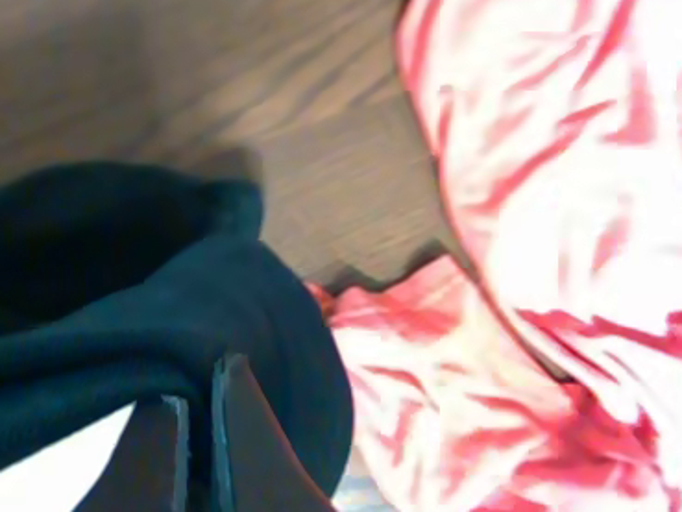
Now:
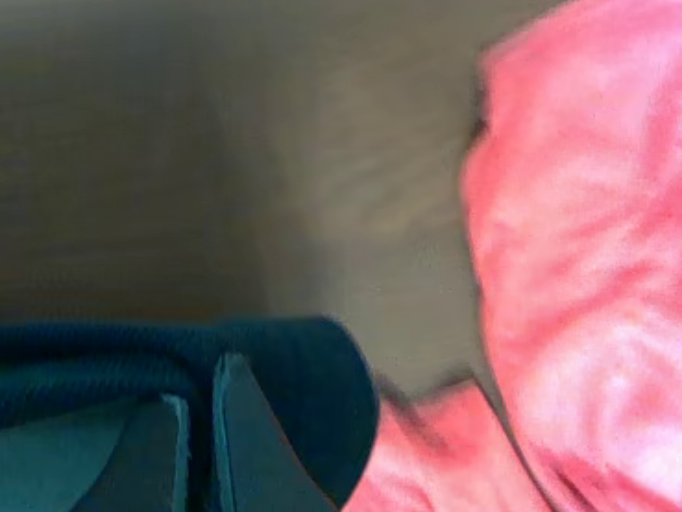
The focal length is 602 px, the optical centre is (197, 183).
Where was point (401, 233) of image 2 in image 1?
[346, 115]
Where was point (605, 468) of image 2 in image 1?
[587, 316]
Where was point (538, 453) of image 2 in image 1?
[520, 313]
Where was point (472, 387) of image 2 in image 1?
[445, 262]
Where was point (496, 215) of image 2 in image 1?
[439, 79]
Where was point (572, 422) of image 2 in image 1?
[547, 277]
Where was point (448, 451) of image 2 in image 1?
[430, 328]
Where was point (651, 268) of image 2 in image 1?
[601, 107]
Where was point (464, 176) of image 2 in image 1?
[402, 43]
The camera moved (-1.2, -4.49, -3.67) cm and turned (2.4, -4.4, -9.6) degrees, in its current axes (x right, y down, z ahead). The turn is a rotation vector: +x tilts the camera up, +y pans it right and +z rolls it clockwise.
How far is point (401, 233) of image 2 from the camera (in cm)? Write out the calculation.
Match in image 1: (346, 115)
Lens distortion: small
Without the rotation = (346, 115) rotated by (-2.4, 4.4, 9.6) degrees = (403, 169)
Shift in y = 169 - 233 = -64 px
Pixels from centre = 169 - 183 = -14 px
Depth = (focal length * move down - pixels from centre * move ahead) / shift = (602 * (-4.49) - (-14) * (-3.67)) / (-64) = (-2702.98 - 51.38) / (-64) = -2754.36 / (-64) = 43.0 cm
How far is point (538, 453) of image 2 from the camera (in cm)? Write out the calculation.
Match in image 1: (520, 313)
Lens distortion: small
Without the rotation = (520, 313) rotated by (-2.4, 4.4, 9.6) degrees = (556, 405)
Shift in y = 405 - 453 = -48 px
Pixels from centre = 405 - 183 = 222 px
Depth = (focal length * move down - pixels from centre * move ahead) / shift = (602 * (-4.49) - 222 * (-3.67)) / (-48) = (-2702.98 - (-814.74)) / (-48) = -1888.24 / (-48) = 39.3 cm
